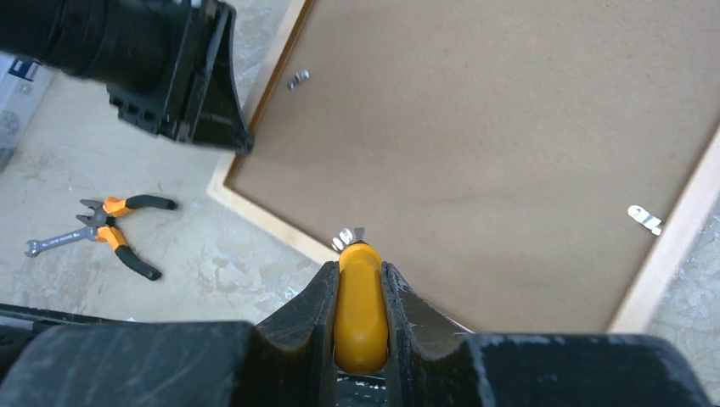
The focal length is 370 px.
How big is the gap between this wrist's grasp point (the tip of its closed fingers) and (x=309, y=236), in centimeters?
16.2

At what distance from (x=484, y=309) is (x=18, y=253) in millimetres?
556

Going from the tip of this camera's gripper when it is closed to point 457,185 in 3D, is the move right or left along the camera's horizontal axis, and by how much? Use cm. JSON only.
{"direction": "right", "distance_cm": 6.7}

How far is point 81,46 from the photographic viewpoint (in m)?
0.197

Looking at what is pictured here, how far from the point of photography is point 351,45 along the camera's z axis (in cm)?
30.7

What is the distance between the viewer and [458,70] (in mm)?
271

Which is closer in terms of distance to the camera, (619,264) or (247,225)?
(619,264)

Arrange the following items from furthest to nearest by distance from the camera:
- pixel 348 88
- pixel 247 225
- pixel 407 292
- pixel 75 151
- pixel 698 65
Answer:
pixel 75 151 → pixel 247 225 → pixel 348 88 → pixel 698 65 → pixel 407 292

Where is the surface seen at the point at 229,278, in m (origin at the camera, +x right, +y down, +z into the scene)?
(-0.126, 0.064, 0.338)

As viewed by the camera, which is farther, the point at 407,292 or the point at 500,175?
the point at 500,175

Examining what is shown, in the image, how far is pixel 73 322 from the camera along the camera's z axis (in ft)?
1.330

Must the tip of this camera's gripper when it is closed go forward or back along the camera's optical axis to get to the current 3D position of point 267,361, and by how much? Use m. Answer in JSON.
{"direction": "back", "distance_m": 0.105}

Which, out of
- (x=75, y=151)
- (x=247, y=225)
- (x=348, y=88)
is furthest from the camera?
(x=75, y=151)

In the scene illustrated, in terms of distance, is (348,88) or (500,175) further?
(348,88)

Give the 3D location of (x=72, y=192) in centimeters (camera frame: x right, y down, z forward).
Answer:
(-34.8, -1.9, 43.0)

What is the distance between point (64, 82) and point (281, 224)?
0.381 meters

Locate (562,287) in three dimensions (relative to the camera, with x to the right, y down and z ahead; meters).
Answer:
(0.128, 0.052, 0.239)

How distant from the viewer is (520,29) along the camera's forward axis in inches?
10.16

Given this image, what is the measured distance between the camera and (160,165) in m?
0.383

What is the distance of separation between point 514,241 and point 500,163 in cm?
5.5

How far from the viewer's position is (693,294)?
0.707ft

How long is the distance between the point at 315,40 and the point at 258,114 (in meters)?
0.083

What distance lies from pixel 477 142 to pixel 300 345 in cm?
22.9

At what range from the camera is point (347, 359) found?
0.098m

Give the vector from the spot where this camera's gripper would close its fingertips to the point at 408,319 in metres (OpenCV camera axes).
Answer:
(0.012, 0.000, -0.062)

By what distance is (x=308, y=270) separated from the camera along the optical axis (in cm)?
30.9

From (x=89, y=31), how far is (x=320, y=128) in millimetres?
162
